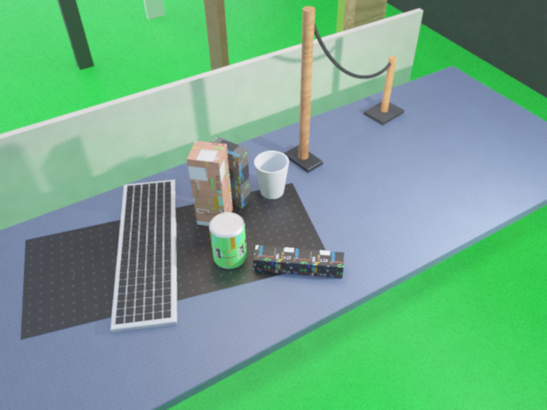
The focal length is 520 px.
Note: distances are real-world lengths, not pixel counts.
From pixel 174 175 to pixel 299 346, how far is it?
1.00 m

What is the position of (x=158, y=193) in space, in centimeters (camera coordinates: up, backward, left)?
(3.0, -130.9, 29.0)

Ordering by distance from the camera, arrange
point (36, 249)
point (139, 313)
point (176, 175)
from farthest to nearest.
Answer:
point (176, 175), point (36, 249), point (139, 313)

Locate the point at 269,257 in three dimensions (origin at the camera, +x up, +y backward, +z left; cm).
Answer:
(-11.3, -112.6, 1.0)

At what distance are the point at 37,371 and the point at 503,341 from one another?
1.75 meters

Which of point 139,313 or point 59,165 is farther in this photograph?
point 59,165

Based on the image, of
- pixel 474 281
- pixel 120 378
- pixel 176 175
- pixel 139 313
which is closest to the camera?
pixel 120 378

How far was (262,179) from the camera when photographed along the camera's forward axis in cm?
126.4

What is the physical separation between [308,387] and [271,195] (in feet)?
3.13

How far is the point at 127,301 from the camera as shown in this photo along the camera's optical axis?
3.526 ft

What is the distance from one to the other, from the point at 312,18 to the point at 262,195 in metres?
0.44

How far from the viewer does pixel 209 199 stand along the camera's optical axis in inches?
46.64

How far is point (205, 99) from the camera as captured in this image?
5.132 ft

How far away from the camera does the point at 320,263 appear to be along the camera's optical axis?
111.2 centimetres

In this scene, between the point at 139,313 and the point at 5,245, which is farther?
the point at 5,245

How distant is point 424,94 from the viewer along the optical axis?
1648 mm

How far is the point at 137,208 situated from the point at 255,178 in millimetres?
312

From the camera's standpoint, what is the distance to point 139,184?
1.33 m

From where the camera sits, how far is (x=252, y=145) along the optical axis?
147.0cm

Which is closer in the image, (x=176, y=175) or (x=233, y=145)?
(x=233, y=145)

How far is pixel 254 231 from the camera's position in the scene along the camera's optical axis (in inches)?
48.53

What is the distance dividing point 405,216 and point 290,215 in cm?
28.1

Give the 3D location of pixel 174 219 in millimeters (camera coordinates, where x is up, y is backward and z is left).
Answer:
(-35, -1246, 238)
